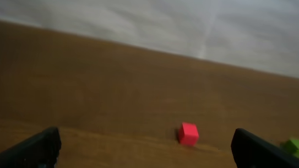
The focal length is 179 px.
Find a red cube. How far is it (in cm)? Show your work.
Location: (189, 134)
Edges: (187, 144), (190, 123)
Size in pixels = √((190 − 187)² + (144 − 123)²) = 21 px
Physical size ≈ 3.7 cm
Distance = focal length × physical size ÷ size in pixels = 179 × 3.7 ÷ 21 = 31.5 cm
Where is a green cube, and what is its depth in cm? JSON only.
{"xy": [296, 147], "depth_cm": 34.0}
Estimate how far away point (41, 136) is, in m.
0.086
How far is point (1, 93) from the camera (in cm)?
32.1
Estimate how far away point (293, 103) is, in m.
0.536
